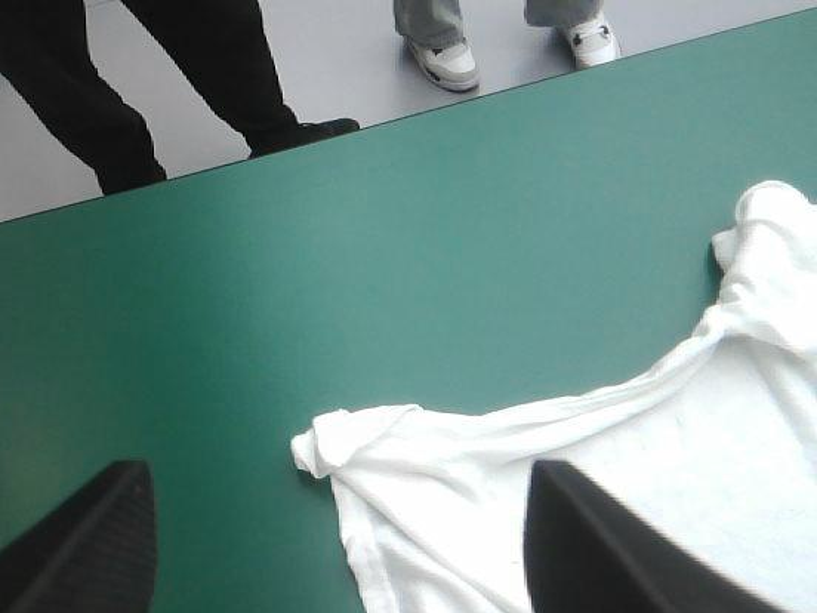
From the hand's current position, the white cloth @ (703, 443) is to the right.
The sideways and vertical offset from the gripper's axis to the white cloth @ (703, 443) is 0.231 m to the right and 0.165 m down.
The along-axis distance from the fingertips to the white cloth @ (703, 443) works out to 0.302 m.
